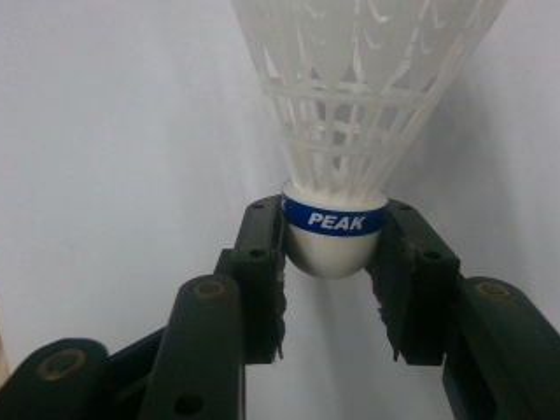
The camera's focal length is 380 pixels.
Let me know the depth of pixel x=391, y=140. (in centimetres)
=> 6.4 cm
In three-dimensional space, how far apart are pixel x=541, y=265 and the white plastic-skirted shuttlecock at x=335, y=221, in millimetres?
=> 118 mm
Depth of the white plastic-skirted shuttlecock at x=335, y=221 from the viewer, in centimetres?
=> 7.0 cm
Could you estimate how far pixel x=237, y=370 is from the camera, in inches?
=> 1.9 in
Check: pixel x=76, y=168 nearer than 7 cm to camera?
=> no
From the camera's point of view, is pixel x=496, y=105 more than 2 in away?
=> yes
